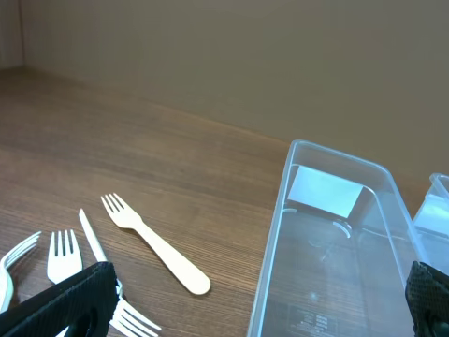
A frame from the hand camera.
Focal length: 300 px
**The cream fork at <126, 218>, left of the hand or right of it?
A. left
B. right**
A

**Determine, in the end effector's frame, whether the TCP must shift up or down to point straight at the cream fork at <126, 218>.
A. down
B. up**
A

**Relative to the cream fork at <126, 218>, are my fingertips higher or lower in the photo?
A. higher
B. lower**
B

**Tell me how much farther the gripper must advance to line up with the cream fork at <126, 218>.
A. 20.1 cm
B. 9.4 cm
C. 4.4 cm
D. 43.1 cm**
A

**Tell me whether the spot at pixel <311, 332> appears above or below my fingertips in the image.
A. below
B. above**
A

